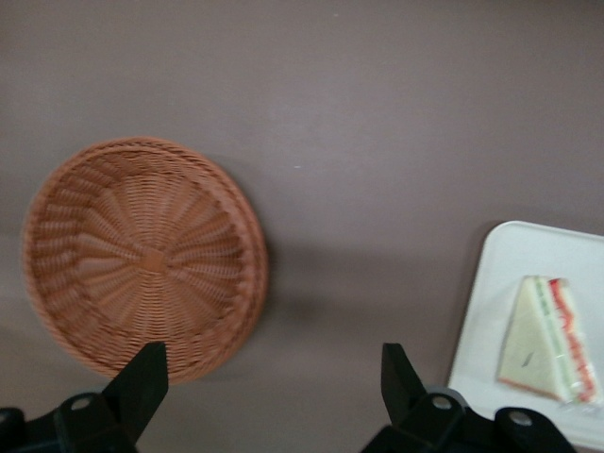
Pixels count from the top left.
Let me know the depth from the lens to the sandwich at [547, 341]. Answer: Roughly 38.9 centimeters from the viewpoint.
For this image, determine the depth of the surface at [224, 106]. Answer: 44.5 centimeters.
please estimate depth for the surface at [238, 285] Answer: Somewhere near 45.6 centimeters.
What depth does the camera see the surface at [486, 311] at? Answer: The surface at [486, 311] sits about 45.4 centimeters away.
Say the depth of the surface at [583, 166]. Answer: Roughly 42.9 centimeters.
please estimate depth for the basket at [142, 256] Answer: I'd say 46.3 centimeters.
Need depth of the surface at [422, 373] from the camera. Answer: 47.2 centimeters, roughly.
